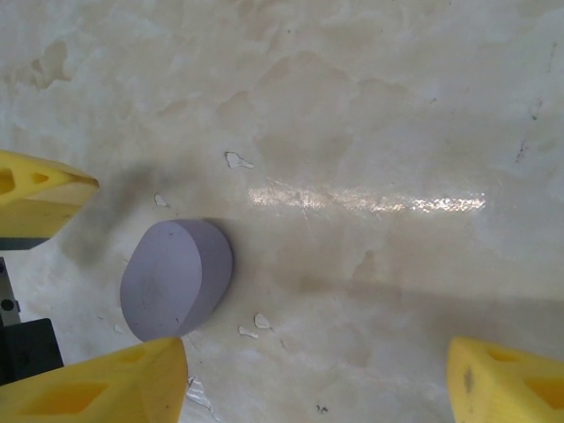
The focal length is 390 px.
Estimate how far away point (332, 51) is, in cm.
15.0
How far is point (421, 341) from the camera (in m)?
0.137
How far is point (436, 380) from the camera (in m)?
0.134
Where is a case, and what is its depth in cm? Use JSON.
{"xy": [177, 276], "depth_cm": 15.9}
